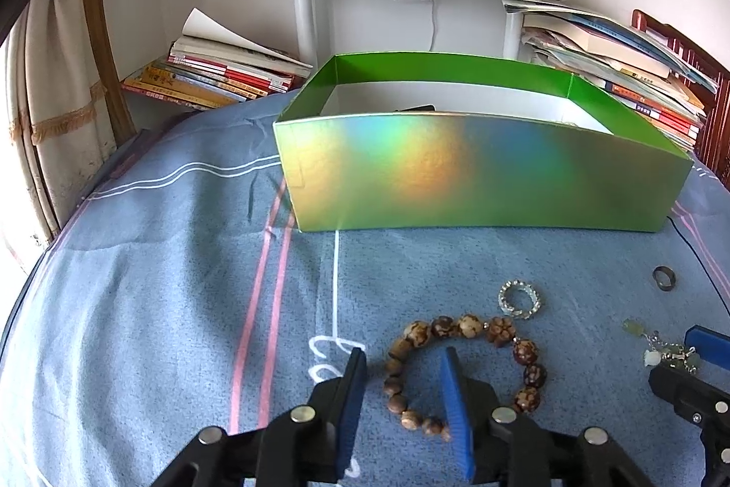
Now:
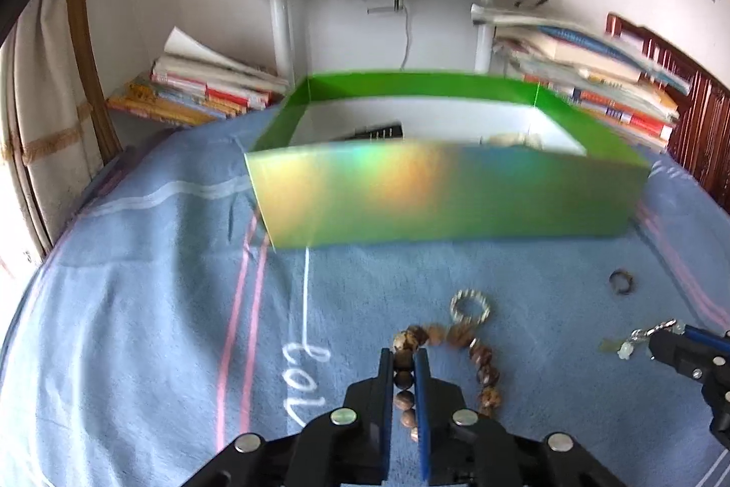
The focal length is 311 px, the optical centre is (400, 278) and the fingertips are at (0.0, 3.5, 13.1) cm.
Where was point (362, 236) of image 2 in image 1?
[398, 219]
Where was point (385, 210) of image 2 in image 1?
[422, 191]
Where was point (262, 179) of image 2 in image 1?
[290, 150]
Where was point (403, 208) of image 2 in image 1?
[440, 189]
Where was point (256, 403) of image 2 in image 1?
[276, 402]
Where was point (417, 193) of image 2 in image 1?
[454, 172]
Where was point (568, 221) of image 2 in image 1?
[608, 213]
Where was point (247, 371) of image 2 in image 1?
[267, 365]
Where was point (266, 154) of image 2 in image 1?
[294, 123]
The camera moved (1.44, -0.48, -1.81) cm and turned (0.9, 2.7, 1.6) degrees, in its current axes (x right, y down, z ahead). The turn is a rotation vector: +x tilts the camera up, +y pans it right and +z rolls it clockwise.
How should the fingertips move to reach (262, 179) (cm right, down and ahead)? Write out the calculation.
Match in image 1: (290, 150)
Lens distortion: too large to triangulate
Depth by eye ~ 15.3 cm
Right of the camera ~ -7.6 cm
Down from the camera ~ -5.4 cm
From the fingertips = (right, down, depth) - fingertips = (-7.6, -5.4, 15.3) - (0.0, 3.5, 13.1) = (-7.6, -8.9, 2.2) cm
Would closing now pinch that exact spot? no
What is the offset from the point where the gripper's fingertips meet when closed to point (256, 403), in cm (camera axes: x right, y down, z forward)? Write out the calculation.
Match in image 1: (276, 402)
Lens distortion: too large to triangulate
Depth by eye ~ 13.2 cm
Right of the camera ~ -7.1 cm
Down from the camera ~ 6.1 cm
From the fingertips = (right, down, depth) - fingertips = (-7.1, 6.1, 13.2) - (0.0, 3.5, 13.1) = (-7.1, 2.6, 0.1) cm
Would closing now pinch that exact spot? no
